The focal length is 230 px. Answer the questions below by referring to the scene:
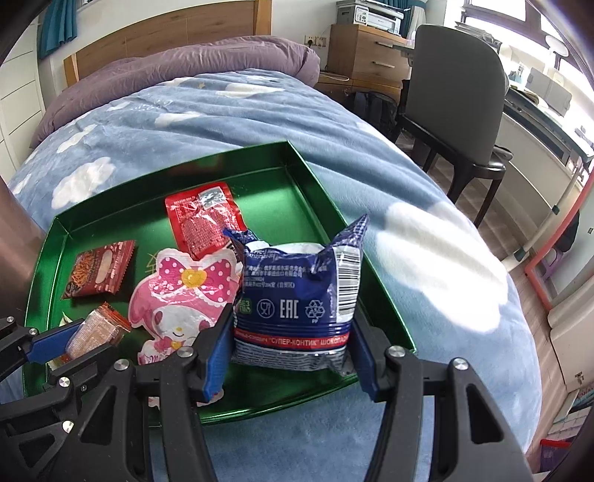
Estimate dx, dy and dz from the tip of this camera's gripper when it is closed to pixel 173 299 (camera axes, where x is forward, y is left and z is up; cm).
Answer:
(0.9, 8.0, 0.1)

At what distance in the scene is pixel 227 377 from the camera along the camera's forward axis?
11.9cm

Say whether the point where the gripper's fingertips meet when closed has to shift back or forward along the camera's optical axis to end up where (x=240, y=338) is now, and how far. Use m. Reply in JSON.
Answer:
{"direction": "back", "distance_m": 0.036}

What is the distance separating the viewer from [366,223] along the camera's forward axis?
0.106 meters

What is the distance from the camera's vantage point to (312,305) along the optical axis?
8.5cm

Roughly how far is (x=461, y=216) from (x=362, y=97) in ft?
4.183

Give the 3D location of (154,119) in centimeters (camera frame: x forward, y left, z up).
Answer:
(36.0, 28.2, 26.7)

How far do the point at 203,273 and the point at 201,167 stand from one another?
119mm

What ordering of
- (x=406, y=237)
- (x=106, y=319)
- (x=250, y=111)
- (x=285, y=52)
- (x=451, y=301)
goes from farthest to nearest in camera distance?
(x=285, y=52)
(x=250, y=111)
(x=406, y=237)
(x=451, y=301)
(x=106, y=319)

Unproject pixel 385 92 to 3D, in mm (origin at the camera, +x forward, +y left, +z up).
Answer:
(1227, -668, 1088)

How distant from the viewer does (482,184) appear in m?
1.291

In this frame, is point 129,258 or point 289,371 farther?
point 129,258

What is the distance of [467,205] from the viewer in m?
1.079

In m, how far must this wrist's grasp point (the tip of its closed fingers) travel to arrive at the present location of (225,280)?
0.053

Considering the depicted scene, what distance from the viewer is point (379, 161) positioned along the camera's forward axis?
0.258 meters

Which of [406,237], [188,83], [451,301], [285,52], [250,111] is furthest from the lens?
[285,52]

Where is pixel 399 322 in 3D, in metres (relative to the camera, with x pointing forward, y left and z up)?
(0.114, -0.062, -0.042)

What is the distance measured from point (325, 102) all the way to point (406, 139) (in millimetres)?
1371

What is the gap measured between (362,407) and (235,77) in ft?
2.954

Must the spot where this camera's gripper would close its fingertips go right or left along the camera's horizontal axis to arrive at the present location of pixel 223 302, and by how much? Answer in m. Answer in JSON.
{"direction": "left", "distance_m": 0.045}

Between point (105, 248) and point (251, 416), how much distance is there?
0.625 feet

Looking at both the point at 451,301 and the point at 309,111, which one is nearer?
the point at 451,301

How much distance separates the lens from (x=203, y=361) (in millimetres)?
71

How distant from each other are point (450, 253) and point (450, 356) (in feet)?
0.322

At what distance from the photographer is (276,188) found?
221 millimetres

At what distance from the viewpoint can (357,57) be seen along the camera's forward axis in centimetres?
102.8

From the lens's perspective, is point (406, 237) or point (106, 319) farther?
point (406, 237)
